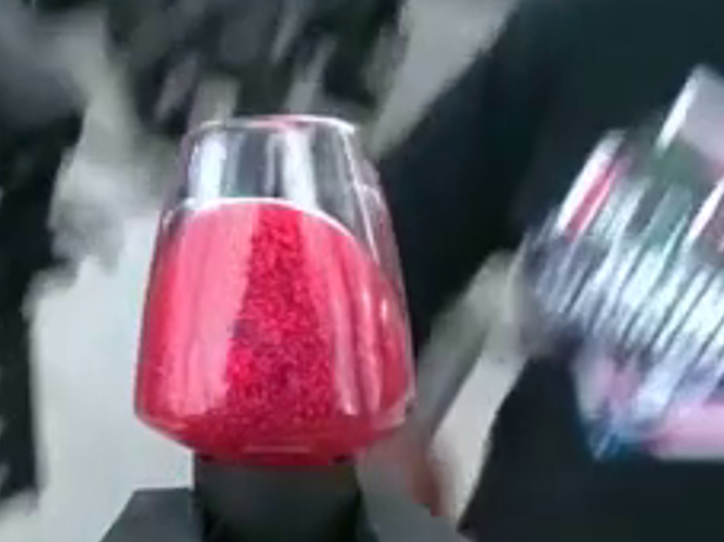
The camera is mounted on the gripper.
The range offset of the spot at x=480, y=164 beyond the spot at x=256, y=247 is 62.3cm.
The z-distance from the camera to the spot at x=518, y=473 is 66.6cm.
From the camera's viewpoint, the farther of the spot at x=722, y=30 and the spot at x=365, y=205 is the spot at x=722, y=30.
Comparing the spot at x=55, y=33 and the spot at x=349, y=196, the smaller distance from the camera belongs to the spot at x=349, y=196.
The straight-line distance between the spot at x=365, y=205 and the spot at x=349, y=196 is 0.2cm.
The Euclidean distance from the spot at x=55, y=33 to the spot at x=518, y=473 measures 40.8cm.
